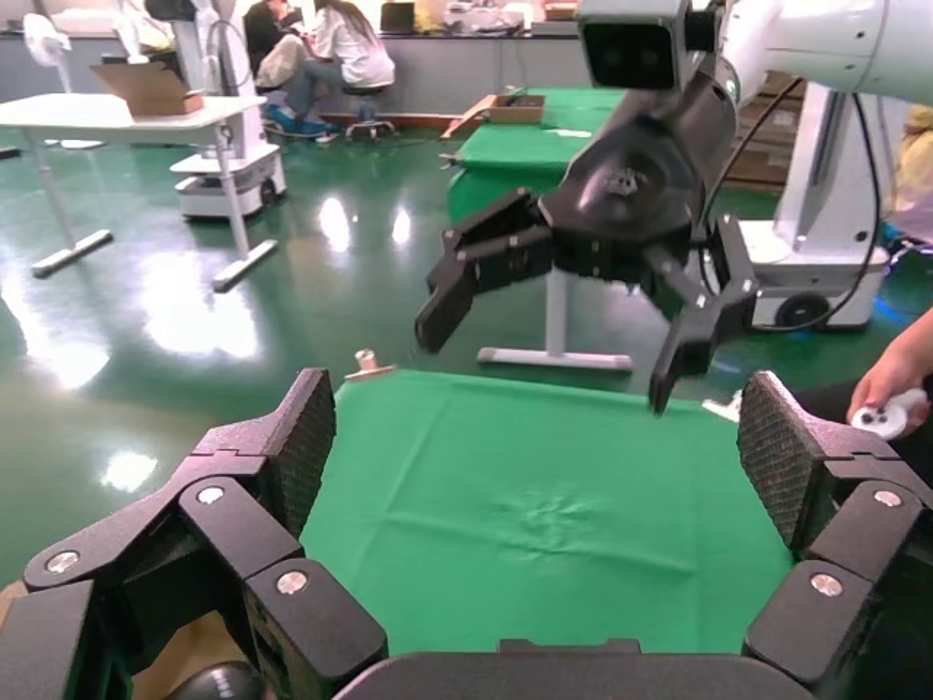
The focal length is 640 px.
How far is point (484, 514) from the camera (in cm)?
71.2
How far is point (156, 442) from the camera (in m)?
1.956
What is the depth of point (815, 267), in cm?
225.7
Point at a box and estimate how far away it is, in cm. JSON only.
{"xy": [143, 83], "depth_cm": 245.4}
